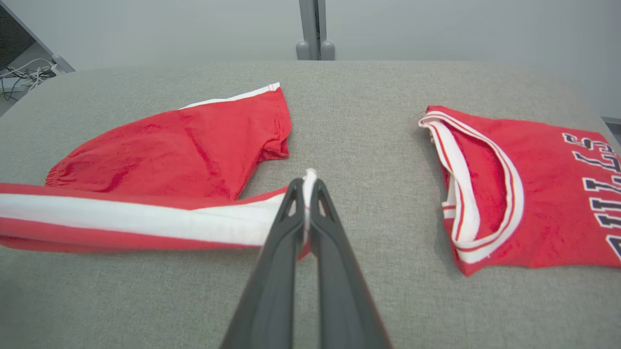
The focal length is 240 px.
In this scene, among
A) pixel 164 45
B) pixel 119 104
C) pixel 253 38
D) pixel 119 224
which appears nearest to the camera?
pixel 119 224

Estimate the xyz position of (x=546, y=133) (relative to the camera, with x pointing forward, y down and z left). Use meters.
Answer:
(0.240, -0.040, -0.250)

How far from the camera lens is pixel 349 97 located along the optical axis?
331 mm

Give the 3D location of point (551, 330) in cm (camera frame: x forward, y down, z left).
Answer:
(17.2, 12.6, -19.1)

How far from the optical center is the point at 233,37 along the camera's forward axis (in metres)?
0.678

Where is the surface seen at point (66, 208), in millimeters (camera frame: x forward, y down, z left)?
(155, 26, 165)

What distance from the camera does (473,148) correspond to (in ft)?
0.764

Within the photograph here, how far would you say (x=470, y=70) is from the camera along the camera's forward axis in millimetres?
354

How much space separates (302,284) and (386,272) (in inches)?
2.97

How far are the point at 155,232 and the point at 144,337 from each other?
13.4 centimetres

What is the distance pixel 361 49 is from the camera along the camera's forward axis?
2.116ft

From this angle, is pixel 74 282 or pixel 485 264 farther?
pixel 74 282

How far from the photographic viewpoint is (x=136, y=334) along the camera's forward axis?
209 mm

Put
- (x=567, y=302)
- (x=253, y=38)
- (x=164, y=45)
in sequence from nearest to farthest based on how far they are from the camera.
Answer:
1. (x=567, y=302)
2. (x=253, y=38)
3. (x=164, y=45)

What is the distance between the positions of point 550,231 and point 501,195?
4.7 centimetres

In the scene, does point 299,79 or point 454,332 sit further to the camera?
point 299,79

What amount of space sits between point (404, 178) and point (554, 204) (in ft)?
0.421

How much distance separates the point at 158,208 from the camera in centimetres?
15.4

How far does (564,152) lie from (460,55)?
49.2cm

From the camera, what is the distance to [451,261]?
207 mm

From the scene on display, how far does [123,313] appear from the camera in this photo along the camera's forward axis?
219 millimetres

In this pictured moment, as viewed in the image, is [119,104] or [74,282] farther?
[119,104]

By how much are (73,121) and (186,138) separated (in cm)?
26.4
